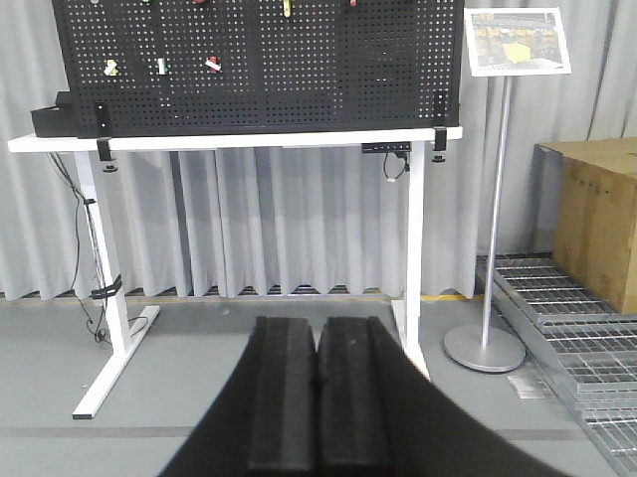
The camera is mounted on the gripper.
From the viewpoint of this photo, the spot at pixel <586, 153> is 73.4 inches away.
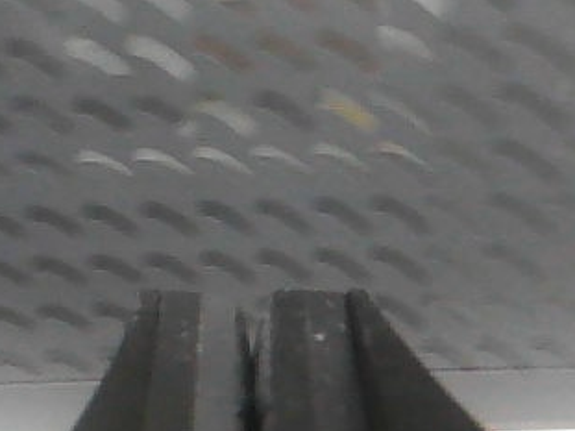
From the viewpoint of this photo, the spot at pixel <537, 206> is 10.2 inches away.
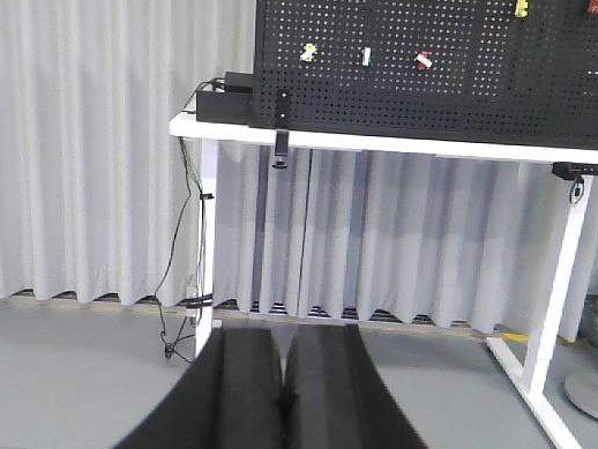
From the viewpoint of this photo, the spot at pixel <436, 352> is 82.4 inches away.
